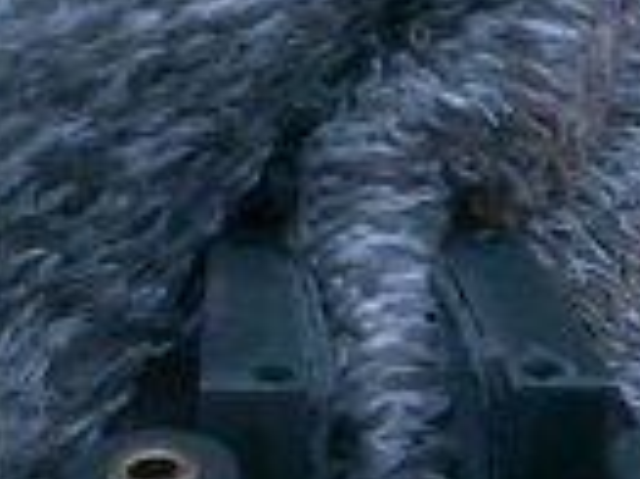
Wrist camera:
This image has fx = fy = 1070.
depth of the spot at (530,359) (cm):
7.7
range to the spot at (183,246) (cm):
8.7
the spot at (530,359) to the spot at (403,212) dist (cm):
1.8
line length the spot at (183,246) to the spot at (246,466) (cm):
2.2
